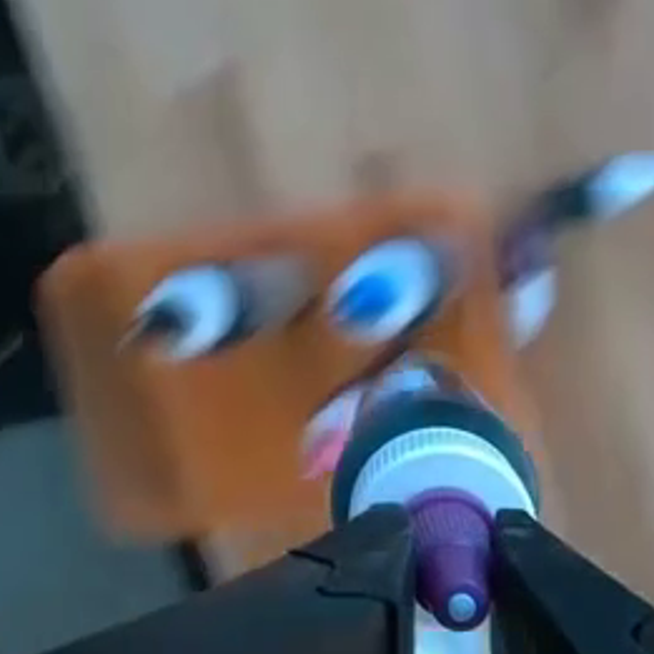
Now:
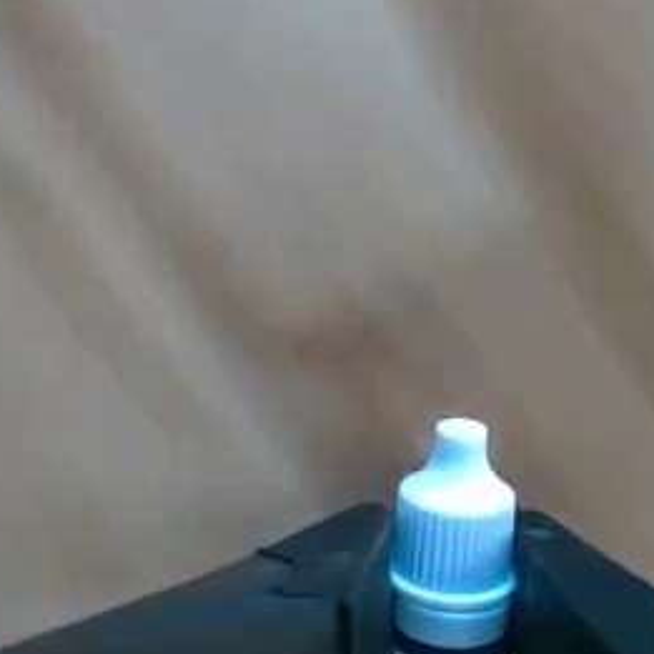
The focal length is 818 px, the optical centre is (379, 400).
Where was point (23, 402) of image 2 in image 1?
out of view
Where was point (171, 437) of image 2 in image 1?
out of view
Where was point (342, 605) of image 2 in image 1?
on the gripper
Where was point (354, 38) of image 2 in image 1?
out of view
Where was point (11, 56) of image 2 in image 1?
out of view
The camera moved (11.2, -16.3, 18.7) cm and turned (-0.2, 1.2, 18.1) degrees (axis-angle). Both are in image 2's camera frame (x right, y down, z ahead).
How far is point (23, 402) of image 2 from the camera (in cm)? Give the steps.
Same point in image 1: out of view, so can't triangulate
Estimated depth ≈ 12.1 cm
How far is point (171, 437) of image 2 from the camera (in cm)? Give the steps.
Same point in image 1: out of view, so can't triangulate
Estimated depth ≈ 11.9 cm
